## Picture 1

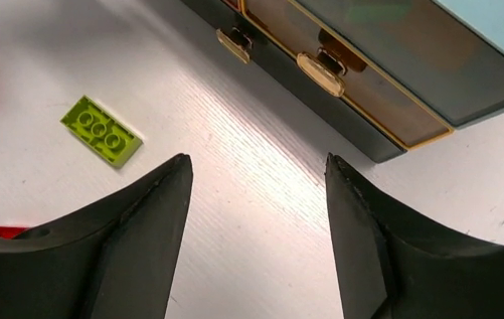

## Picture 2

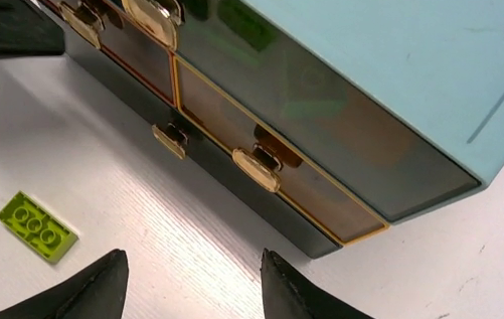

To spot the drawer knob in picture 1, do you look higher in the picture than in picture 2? yes
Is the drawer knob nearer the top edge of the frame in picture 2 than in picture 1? no
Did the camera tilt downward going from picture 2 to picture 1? yes
